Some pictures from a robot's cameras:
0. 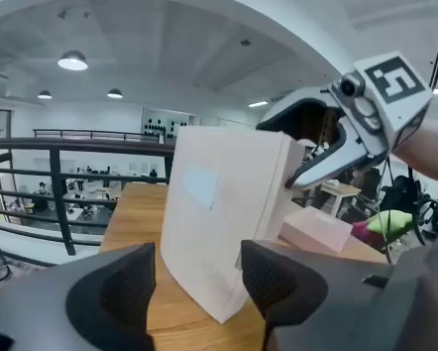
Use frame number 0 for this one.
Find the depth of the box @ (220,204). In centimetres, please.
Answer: about 21.2cm
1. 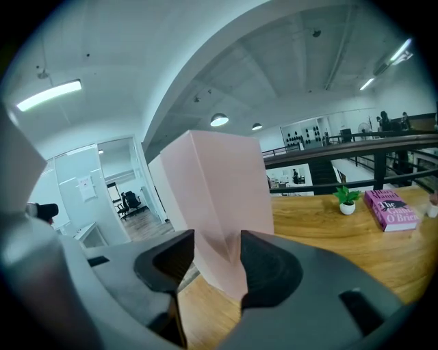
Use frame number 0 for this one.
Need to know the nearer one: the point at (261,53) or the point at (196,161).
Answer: the point at (196,161)
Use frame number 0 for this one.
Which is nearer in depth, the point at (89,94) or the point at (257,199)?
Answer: the point at (257,199)
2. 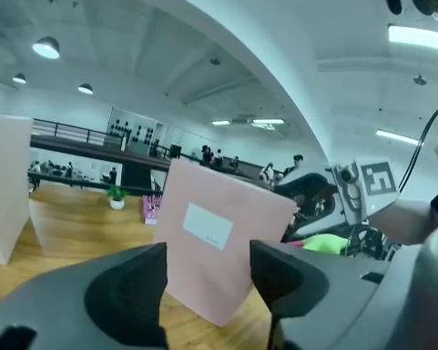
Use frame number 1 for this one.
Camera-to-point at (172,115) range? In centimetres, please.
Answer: about 330.1cm
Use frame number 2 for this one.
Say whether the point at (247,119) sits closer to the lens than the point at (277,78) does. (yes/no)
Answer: no
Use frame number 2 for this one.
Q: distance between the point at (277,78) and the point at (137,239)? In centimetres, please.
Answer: about 180.1cm
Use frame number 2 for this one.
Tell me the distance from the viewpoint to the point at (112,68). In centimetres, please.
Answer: about 356.7cm
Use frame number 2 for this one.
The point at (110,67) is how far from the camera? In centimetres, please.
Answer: about 347.5cm
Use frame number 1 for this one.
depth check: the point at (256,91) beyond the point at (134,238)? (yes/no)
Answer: yes
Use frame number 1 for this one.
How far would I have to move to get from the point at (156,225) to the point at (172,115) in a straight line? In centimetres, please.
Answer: about 374.9cm
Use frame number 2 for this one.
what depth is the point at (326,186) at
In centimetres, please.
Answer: about 21.2cm
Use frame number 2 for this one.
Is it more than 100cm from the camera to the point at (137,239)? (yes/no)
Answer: no
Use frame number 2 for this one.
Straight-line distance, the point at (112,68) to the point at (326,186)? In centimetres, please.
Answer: about 677.4cm
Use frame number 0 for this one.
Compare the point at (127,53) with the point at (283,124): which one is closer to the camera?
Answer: the point at (283,124)
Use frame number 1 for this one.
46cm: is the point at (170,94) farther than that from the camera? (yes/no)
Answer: yes
